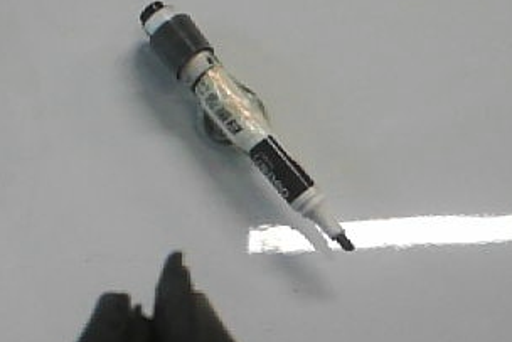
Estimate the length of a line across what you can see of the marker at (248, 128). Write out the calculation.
True size ≈ 13.8 cm
Edge pixels: (149, 5), (345, 249)
Size in the image = √((345 − 149)² + (249 − 5)²) = 313 px
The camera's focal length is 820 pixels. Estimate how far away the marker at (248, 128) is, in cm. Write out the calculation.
Distance from the camera = focal length × true size / size in the image = 820 × 13.8 / 313 = 36.2 cm
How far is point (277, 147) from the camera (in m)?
0.351
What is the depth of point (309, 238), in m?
0.369
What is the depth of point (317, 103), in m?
0.380
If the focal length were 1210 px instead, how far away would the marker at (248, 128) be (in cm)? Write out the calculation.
Distance from the camera = focal length × true size / size in the image = 1210 × 13.8 / 313 = 53.3 cm
